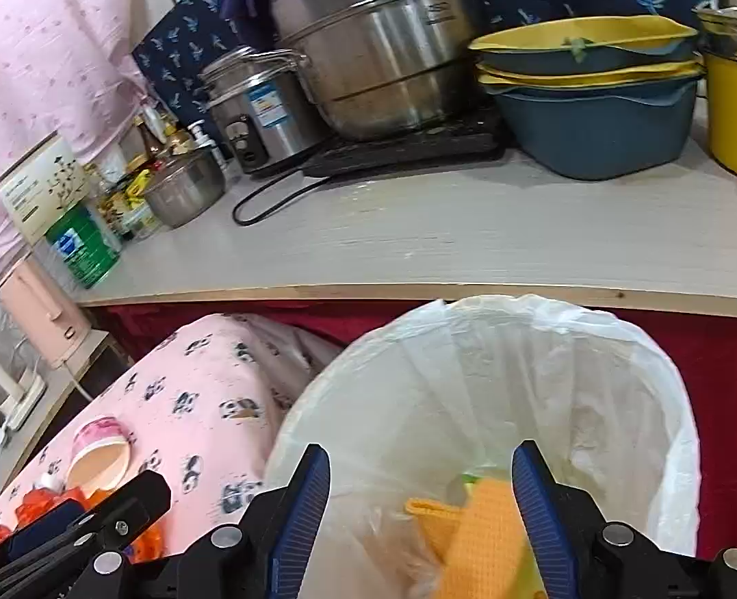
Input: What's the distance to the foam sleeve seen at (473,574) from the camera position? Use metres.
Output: 0.26m
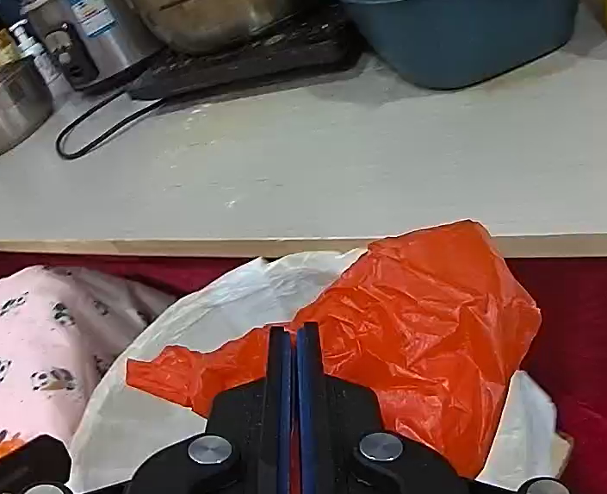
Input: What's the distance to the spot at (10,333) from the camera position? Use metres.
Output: 0.42m
